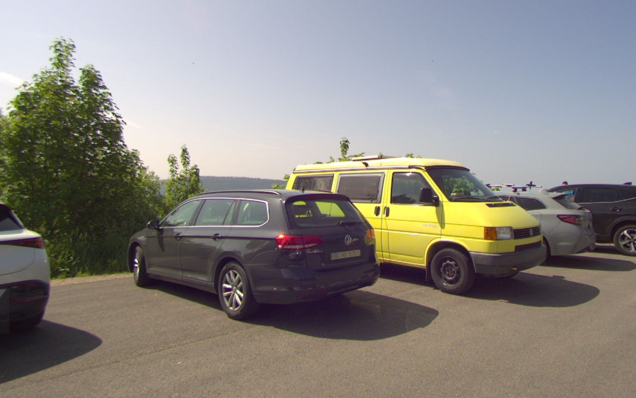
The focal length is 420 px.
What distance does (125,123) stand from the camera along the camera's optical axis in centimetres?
1105

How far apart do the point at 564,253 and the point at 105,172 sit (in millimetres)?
10875

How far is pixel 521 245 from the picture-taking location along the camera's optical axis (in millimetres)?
5812

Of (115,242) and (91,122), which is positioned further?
(91,122)

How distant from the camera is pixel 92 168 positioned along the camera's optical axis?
1063 centimetres

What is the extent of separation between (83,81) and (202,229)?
743 cm

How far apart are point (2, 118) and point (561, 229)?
41.8 feet

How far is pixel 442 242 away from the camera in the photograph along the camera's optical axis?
6.27 meters

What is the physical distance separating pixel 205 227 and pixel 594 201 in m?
9.18

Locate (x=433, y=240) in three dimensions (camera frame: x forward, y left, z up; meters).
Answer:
(6.16, -1.70, -0.58)

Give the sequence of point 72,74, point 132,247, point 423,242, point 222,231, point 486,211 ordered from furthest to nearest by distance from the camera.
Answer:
1. point 72,74
2. point 132,247
3. point 423,242
4. point 486,211
5. point 222,231

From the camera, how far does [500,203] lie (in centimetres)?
622

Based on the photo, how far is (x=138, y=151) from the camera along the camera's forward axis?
41.2ft

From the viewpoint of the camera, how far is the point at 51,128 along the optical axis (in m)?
9.41

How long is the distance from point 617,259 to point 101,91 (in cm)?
1278

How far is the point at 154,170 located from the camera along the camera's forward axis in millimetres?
13930

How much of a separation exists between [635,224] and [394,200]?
20.9ft

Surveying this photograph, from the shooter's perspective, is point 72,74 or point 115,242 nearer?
point 115,242

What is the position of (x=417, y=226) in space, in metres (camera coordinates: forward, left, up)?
(6.40, -1.52, -0.40)

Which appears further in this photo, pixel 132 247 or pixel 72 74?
pixel 72 74

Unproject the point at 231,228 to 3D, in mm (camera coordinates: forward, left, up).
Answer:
(5033, 1031, -333)

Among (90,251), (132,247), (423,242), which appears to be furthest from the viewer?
(90,251)

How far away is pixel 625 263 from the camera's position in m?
8.21
